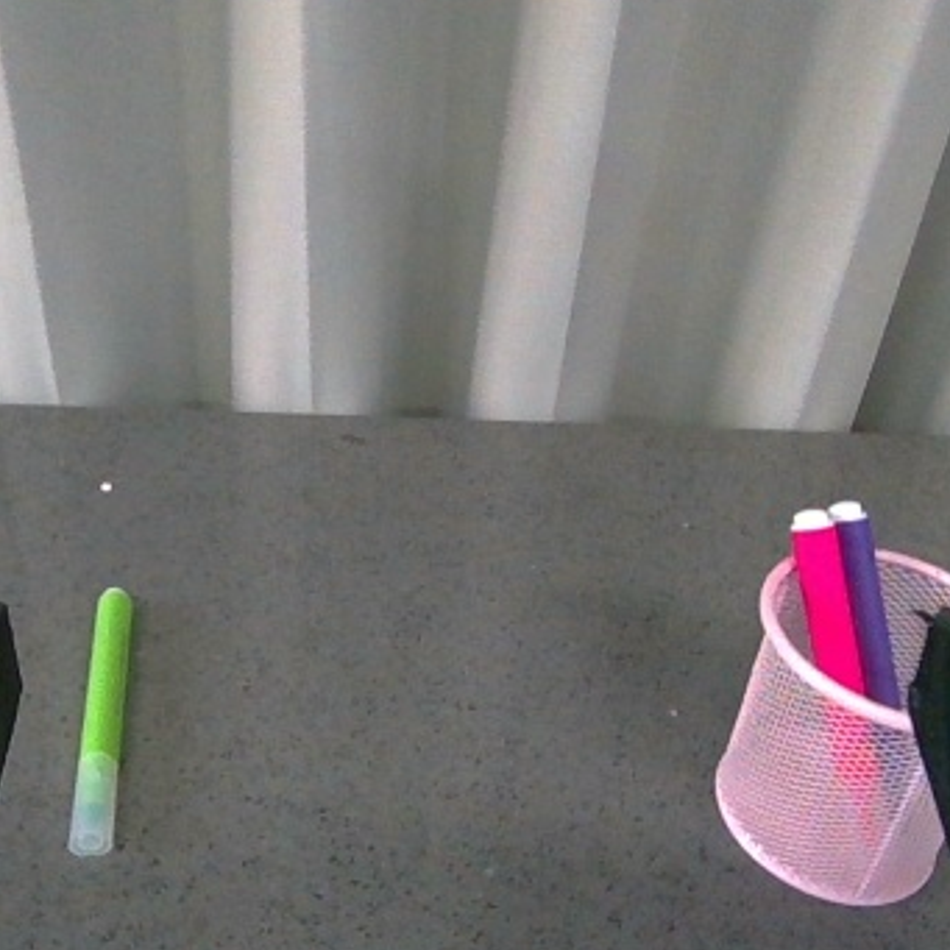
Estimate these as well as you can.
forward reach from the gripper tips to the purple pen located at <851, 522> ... 24 centimeters
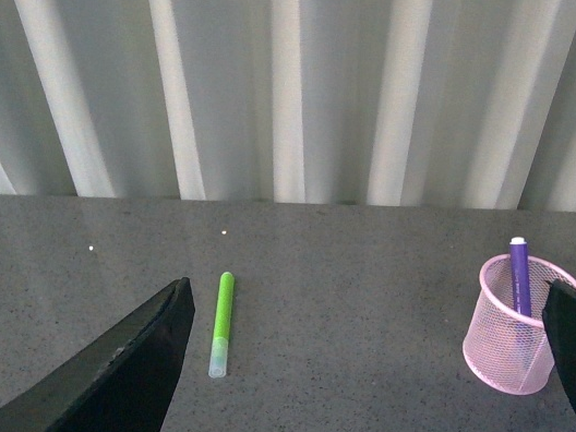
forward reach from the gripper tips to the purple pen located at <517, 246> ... 25 centimeters
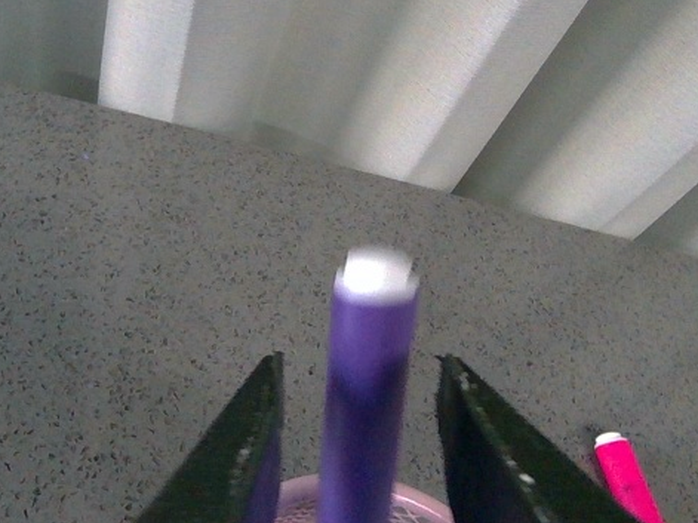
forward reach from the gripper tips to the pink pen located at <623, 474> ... 10 centimeters
